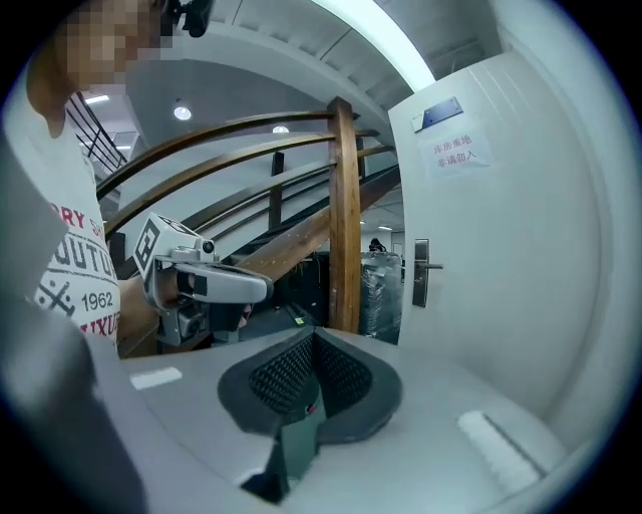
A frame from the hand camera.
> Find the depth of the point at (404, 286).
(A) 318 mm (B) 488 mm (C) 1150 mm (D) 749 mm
(D) 749 mm
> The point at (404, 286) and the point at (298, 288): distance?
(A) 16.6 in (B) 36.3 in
(B) 36.3 in
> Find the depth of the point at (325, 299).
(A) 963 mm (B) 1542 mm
(B) 1542 mm
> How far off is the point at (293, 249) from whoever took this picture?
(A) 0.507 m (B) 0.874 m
(B) 0.874 m
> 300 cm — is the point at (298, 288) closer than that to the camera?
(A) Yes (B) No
(A) Yes
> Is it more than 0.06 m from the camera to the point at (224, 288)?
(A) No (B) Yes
(B) Yes
